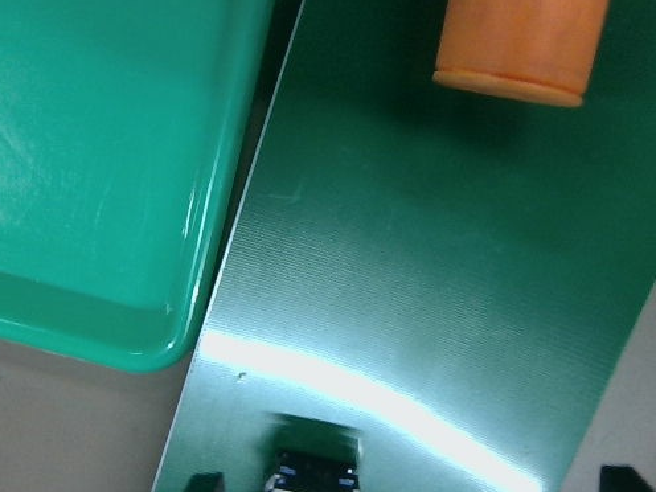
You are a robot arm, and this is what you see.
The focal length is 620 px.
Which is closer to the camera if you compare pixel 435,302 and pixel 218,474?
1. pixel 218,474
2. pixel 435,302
1

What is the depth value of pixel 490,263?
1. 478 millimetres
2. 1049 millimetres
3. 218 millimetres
3

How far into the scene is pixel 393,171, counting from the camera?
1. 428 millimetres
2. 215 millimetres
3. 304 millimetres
2

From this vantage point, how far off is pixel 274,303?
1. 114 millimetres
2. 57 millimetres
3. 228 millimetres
3

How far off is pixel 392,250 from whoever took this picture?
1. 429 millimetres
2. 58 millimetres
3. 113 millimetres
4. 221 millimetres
4

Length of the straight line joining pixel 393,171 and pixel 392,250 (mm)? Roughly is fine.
28 millimetres.

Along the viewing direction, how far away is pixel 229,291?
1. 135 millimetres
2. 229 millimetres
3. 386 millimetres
2

